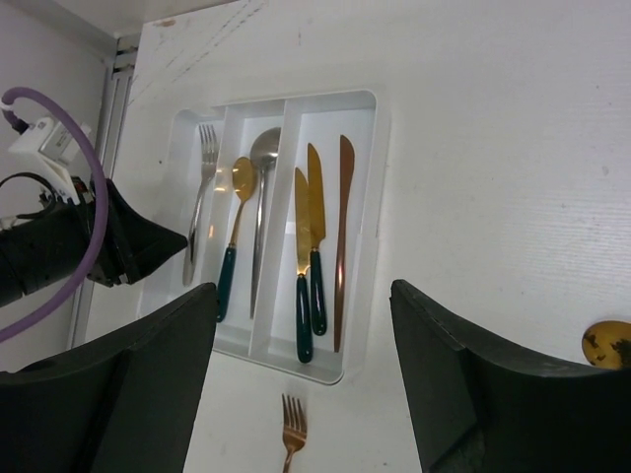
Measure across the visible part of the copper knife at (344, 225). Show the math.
Real size ≈ 20.7 cm
Opposite edges: (339, 352), (348, 139)
Size in the image = √((348 − 339)² + (352 − 139)²) = 213 px
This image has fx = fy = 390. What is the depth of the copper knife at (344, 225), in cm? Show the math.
Depth = focal length × real size ÷ size in the image = 390 × 20.7 ÷ 213 = 37.9 cm
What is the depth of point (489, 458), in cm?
6.9
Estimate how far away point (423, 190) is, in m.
0.354
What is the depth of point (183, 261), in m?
0.475
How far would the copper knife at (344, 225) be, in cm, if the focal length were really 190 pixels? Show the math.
Depth = focal length × real size ÷ size in the image = 190 × 20.7 ÷ 213 = 18.5 cm
